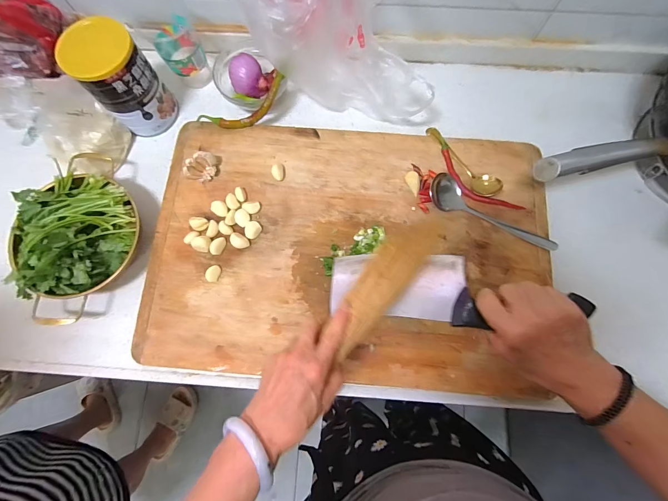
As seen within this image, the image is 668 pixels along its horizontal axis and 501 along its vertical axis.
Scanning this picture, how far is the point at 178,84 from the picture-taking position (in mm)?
573

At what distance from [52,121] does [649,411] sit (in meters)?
0.78

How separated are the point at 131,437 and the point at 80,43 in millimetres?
1254

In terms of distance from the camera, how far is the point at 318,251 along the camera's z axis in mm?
489

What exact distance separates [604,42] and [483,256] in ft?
1.52

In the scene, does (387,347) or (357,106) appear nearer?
(387,347)

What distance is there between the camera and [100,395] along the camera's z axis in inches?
45.03

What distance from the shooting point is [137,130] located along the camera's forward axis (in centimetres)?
54.6

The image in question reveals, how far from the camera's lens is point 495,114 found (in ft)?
1.91

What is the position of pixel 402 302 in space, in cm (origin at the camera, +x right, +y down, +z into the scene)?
(8.0, 6.1, 37.1)

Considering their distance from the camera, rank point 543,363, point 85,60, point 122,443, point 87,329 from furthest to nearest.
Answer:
point 122,443
point 87,329
point 85,60
point 543,363

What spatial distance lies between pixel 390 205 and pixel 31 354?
1.934 feet

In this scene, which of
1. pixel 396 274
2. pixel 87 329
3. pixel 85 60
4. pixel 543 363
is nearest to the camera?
pixel 543 363

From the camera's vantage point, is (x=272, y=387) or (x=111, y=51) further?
(x=111, y=51)

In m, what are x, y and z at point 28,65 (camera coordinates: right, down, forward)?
(-0.468, -0.283, 0.484)

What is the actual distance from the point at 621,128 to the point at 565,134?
0.08 meters

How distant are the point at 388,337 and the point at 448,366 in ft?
0.30

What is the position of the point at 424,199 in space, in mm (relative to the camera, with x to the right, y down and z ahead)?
(143, -80, 500)

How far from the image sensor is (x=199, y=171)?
0.50 metres

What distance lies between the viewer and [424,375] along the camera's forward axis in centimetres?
43.6

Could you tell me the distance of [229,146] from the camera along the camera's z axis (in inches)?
20.74

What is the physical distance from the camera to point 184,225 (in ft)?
1.62

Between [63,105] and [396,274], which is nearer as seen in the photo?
[396,274]
